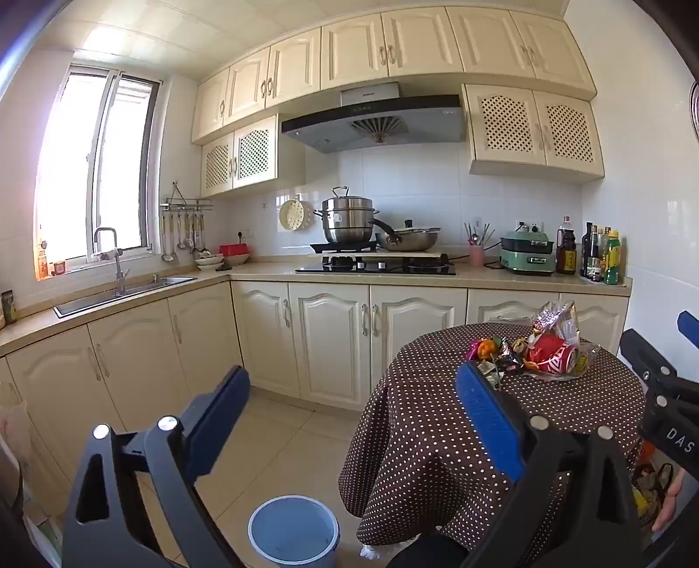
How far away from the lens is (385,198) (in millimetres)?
1582

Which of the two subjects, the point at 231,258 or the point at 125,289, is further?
the point at 231,258

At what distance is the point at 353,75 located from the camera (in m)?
1.06

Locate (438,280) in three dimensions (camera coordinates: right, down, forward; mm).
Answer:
(340, -49, 1028)

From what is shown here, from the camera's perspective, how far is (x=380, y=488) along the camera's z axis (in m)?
0.38

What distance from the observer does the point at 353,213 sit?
1361 mm

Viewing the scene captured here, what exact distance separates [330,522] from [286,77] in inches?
80.52

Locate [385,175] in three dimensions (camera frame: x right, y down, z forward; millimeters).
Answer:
(205, -723, 1549)

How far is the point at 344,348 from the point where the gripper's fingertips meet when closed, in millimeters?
1149

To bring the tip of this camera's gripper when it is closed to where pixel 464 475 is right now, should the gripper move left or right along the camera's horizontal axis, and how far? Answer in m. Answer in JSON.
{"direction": "right", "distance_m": 0.143}

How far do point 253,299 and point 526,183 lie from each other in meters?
1.71

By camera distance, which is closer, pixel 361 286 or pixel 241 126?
pixel 361 286

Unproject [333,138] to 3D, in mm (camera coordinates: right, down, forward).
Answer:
(-106, -891, 1375)

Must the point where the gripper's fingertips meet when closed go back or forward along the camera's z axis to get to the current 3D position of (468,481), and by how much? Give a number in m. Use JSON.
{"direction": "forward", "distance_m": 0.129}

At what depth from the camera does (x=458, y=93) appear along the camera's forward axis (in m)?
1.08

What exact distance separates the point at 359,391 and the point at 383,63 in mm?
1686

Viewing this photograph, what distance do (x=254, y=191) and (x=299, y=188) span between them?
34.2 centimetres

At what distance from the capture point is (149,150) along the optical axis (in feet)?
4.24

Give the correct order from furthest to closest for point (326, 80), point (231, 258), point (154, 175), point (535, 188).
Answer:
point (231, 258)
point (154, 175)
point (535, 188)
point (326, 80)

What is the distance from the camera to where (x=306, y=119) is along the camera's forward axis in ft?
3.74

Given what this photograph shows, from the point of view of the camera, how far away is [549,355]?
0.42 metres

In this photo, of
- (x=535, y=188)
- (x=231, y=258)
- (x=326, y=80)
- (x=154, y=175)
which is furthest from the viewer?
(x=231, y=258)

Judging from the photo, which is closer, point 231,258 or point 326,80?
point 326,80

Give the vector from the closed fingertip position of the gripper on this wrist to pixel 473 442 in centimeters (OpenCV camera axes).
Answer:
(16.2, 16.5, 16.1)

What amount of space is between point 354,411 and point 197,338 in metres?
0.90

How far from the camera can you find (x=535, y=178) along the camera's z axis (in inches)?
47.28

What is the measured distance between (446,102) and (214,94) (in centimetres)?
162.4
